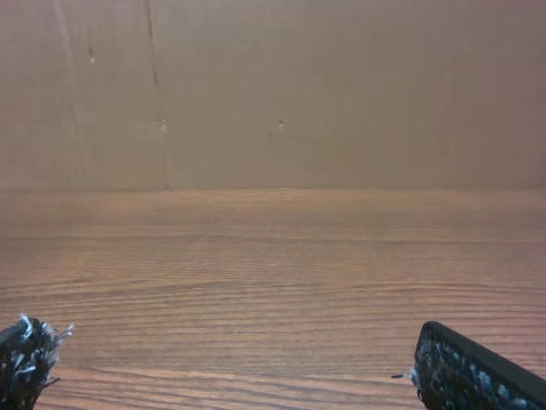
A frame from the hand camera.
Seen from the camera, the point at column 146, row 34 lies at a depth of 53.4 cm.
The straight-line distance between the point at column 521, row 303 and the point at column 13, row 134 is 75.4 cm.
The camera is separated from the point at column 545, row 104 by 58.5 cm.
From where the picture was taken, the point at column 406, row 308 is about 37.4 cm away.
The image puts the point at column 36, row 162 at a depth of 61.5 cm.
Ranking the point at column 521, row 303 and the point at column 13, row 134 by depth, the farther comes out as the point at column 13, row 134.
The range from the camera to the point at column 521, row 164 is 62.6 cm.
